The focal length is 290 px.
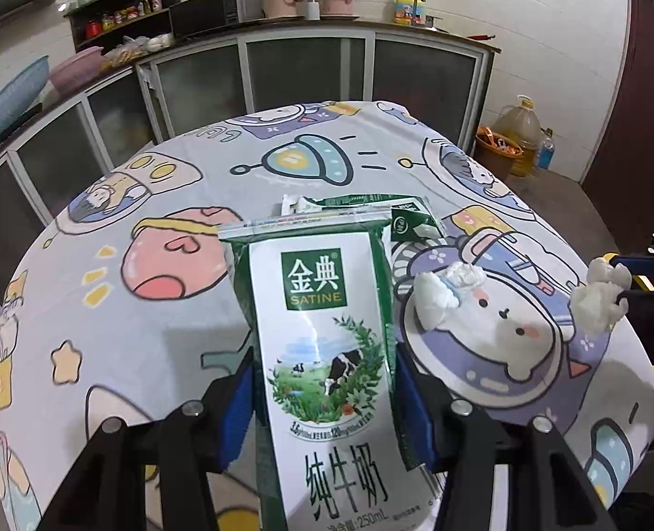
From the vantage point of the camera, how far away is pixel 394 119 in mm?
533

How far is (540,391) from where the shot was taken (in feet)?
0.614

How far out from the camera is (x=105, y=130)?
1089 mm

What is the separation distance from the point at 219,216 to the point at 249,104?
3.937 feet

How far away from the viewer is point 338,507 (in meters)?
0.078

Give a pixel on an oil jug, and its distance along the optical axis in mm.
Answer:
[522, 133], 1298 mm

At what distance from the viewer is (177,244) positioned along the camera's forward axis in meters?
0.299

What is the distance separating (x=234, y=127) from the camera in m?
0.502

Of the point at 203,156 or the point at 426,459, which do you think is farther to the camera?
the point at 203,156

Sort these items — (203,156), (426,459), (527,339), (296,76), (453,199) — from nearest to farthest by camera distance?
(426,459), (527,339), (453,199), (203,156), (296,76)

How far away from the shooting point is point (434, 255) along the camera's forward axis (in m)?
0.291

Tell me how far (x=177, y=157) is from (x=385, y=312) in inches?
19.10

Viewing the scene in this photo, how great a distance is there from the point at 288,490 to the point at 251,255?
9.6cm

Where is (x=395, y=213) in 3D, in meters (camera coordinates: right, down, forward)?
(0.068, -0.052, 0.279)

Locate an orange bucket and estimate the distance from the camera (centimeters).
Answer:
(497, 152), 113.5 centimeters

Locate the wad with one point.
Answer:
[597,302]

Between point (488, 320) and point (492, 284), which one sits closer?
point (488, 320)

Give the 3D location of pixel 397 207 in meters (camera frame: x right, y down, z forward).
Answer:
(0.070, -0.058, 0.277)

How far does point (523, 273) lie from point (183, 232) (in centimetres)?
40.1

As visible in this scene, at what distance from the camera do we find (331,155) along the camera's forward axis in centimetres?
42.1
